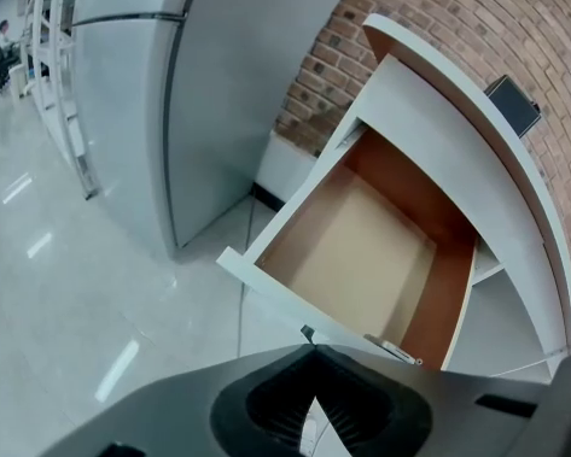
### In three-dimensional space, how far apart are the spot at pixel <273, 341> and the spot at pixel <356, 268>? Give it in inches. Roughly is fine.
19

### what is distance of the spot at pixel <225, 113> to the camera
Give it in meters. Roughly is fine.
0.45

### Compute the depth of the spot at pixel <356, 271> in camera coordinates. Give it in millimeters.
275

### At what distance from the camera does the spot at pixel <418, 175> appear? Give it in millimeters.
269

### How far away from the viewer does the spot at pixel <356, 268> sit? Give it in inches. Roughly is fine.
11

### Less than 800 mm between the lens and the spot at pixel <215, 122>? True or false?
True

